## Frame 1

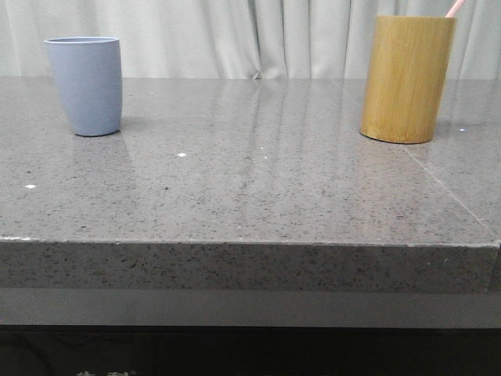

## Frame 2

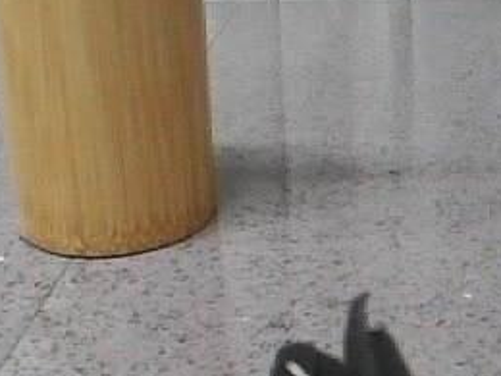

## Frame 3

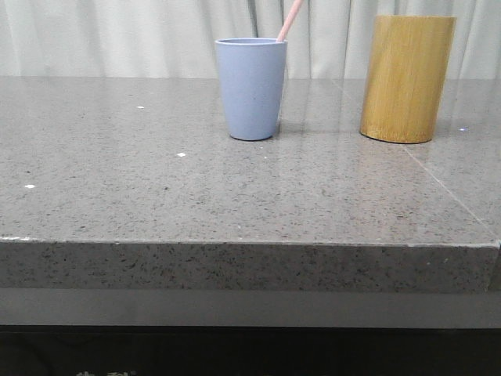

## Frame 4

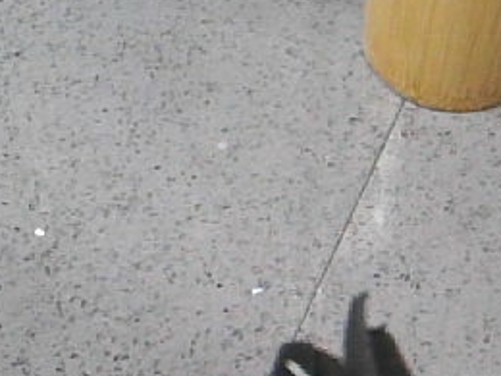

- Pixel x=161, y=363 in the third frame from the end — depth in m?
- 0.302 m
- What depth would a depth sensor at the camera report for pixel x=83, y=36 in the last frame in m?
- 0.430 m
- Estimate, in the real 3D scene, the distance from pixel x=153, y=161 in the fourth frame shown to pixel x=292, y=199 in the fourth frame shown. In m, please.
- 0.060 m
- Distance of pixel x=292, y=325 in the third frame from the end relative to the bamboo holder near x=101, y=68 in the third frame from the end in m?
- 0.113 m
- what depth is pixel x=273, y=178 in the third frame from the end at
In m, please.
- 0.431 m
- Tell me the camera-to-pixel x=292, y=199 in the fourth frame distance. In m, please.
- 0.381 m
